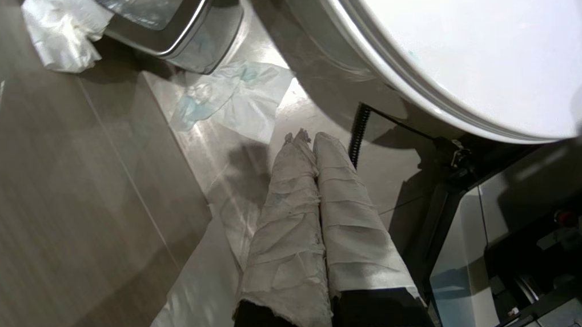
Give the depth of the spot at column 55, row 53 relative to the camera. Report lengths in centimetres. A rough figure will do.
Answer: 44 centimetres
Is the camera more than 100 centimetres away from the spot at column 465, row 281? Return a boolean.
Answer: false
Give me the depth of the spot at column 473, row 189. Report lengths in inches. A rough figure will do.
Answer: 22 inches
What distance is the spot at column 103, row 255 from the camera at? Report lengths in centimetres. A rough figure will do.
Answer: 38 centimetres
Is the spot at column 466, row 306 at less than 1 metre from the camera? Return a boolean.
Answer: true
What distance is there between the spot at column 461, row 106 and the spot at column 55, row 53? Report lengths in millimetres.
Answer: 456 millimetres
